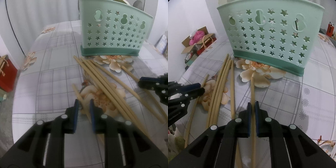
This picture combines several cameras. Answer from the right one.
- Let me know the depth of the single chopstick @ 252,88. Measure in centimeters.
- The single chopstick @ 252,88 sits about 14.8 centimeters away.
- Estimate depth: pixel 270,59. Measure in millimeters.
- It's 160 millimeters away.
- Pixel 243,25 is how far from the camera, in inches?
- Estimated at 4.6 inches.
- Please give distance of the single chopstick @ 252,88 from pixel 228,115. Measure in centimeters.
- I get 6.6 centimeters.
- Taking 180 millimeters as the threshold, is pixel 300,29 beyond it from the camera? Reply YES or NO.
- NO
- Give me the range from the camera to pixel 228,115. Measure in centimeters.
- Around 12.7 centimeters.
